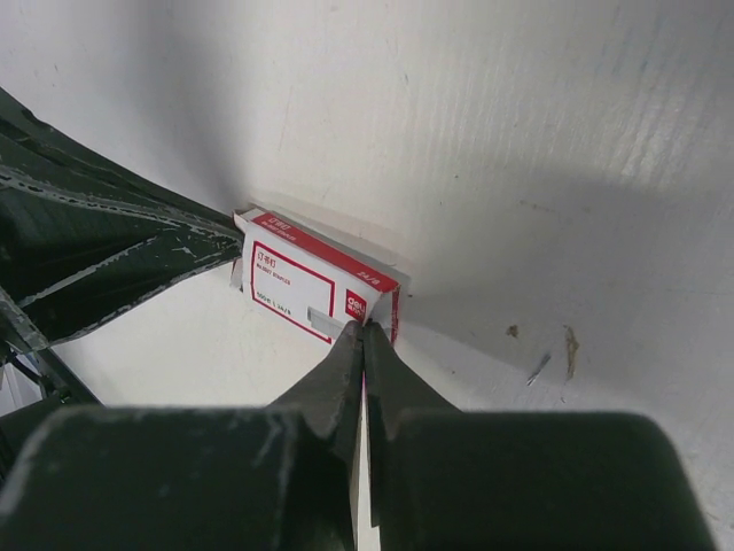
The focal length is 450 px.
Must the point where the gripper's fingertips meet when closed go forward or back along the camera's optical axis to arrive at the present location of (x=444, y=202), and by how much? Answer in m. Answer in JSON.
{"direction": "back", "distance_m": 0.019}

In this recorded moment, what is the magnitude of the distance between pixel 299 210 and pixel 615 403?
12.0 centimetres

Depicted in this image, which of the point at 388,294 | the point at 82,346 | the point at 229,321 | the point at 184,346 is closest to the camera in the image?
the point at 388,294

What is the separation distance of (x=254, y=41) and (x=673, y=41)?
0.431 ft

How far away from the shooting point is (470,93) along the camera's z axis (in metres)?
0.117

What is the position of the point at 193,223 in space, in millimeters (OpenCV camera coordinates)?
(-66, -21, 167)

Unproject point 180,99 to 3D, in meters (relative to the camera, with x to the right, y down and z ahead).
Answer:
(-0.084, -0.080, 0.198)

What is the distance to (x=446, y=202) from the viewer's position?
0.428 feet

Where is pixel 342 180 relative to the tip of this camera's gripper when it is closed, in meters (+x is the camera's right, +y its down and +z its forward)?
(-0.008, -0.051, 0.003)

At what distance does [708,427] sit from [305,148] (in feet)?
0.466

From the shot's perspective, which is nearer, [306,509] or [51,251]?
[306,509]

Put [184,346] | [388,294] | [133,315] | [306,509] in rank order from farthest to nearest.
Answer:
[133,315] > [184,346] > [388,294] > [306,509]

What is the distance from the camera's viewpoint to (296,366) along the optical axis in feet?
0.649

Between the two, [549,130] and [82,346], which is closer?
[549,130]

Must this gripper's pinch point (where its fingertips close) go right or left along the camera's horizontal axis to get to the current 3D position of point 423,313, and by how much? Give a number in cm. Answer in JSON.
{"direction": "right", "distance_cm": 1.9}

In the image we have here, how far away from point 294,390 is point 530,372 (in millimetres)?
73

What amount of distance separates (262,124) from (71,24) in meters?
0.162

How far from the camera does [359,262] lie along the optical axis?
6.19 inches

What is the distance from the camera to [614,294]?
4.28 inches

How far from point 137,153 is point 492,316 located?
0.206m

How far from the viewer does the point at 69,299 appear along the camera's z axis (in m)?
0.160

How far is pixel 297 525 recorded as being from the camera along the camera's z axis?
0.116 feet

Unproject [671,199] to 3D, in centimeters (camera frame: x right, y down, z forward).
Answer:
(6.6, -1.7, 9.6)

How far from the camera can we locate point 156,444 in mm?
33

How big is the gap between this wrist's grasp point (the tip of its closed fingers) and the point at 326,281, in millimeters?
21

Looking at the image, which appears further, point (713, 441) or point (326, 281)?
point (326, 281)

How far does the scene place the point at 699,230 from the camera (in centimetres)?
9.5
